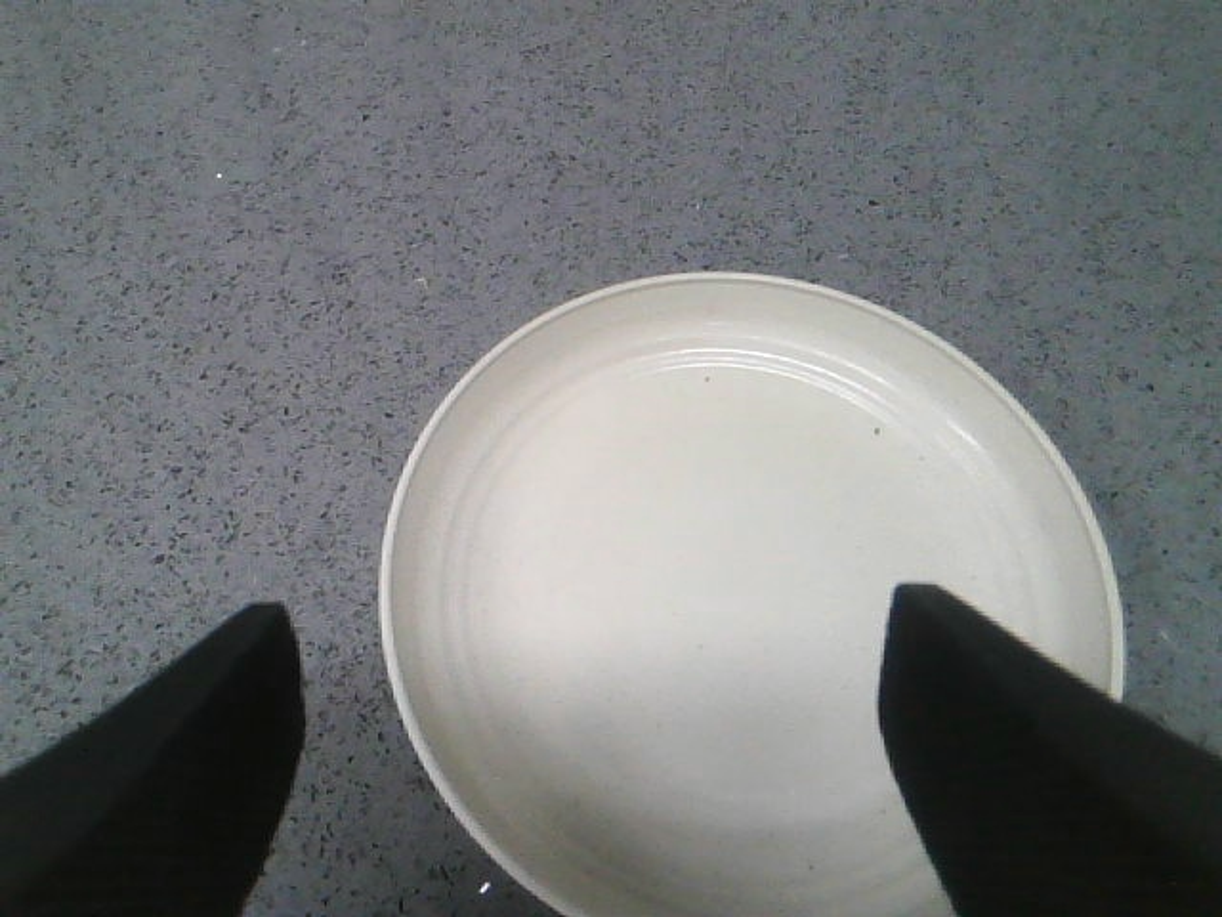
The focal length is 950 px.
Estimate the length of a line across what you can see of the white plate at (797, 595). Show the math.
Actual size: about 19.3 cm
Edge pixels: (380, 595), (1116, 595)
Size in the image = 1116 - 380 = 736 px
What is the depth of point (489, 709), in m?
0.251
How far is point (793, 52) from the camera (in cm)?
41.2
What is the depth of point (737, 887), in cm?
22.8
